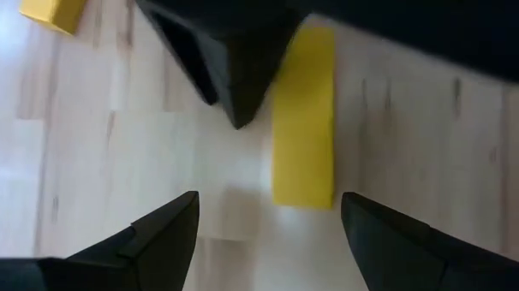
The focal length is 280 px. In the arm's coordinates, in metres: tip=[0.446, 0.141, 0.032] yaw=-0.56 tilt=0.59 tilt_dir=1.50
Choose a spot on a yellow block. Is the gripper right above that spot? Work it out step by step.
Yellow block: pixel (304, 120)
Where the gripper would land: (281, 204)
Gap right in the picture ≈ 0.012 m
Gap up in the picture ≈ 0.037 m
Picture right, in the arm's axes = (cos(yaw), sin(yaw)) = (cos(-0.56), sin(-0.56)) = (0.847, -0.531)
Picture up, in the arm's axes = (-sin(yaw), cos(yaw)) = (0.531, 0.847)
Move = gap right × picture right + gap up × picture up = 0.012 × (0.847, -0.531) + 0.037 × (0.531, 0.847) = (0.030, 0.025) m
Goal = tip + move = (0.446, 0.141) + (0.030, 0.025) = (0.476, 0.166) m
Distance to move = √(0.030² + 0.025²) = 0.039 m
Lined up (within 0.02 m)? 0.039 ≥ 0.02, so no
